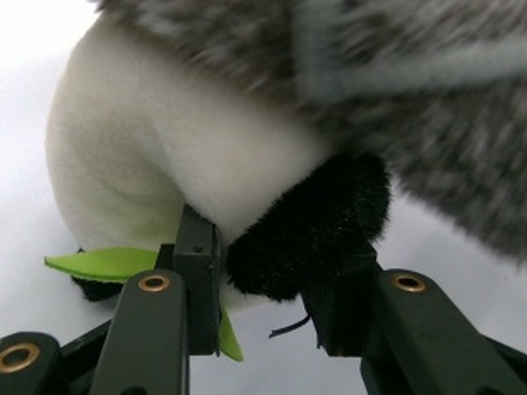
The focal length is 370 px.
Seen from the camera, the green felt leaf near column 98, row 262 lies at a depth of 0.108 metres.
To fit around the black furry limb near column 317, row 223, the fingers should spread 0.019 metres.
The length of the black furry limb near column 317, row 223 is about 0.040 metres.
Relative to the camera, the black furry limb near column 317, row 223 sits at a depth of 0.076 metres.
